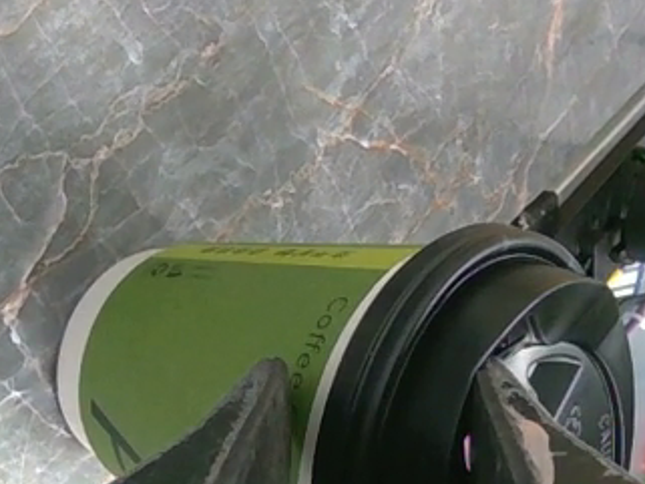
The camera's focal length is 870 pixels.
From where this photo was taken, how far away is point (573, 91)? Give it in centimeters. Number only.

43.0

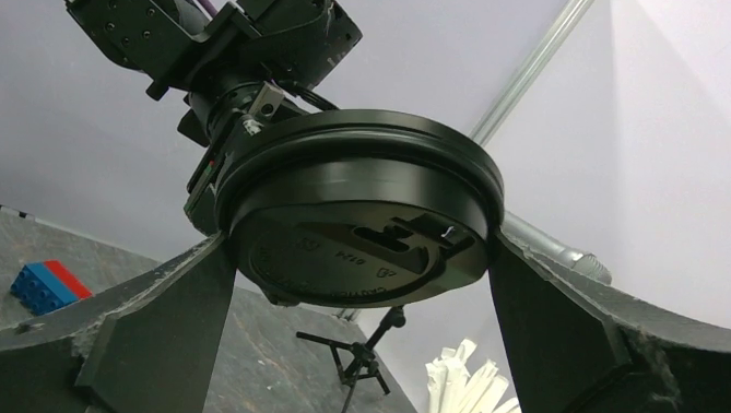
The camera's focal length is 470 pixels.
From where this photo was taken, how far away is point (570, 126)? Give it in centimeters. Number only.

86.6

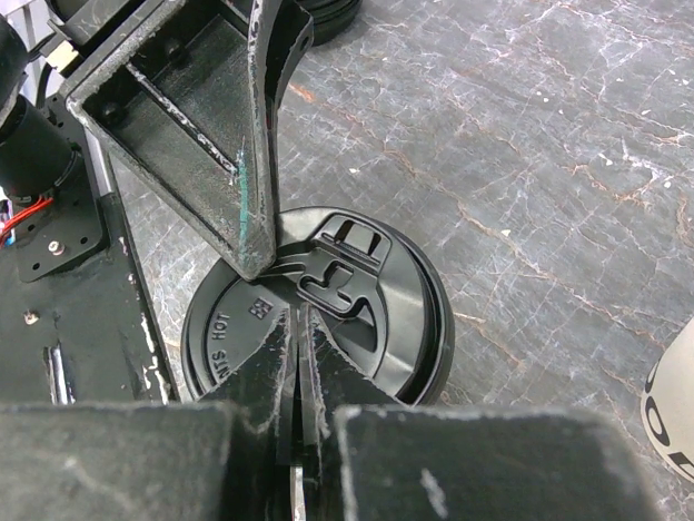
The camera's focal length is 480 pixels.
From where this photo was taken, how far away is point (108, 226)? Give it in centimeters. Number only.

34.7

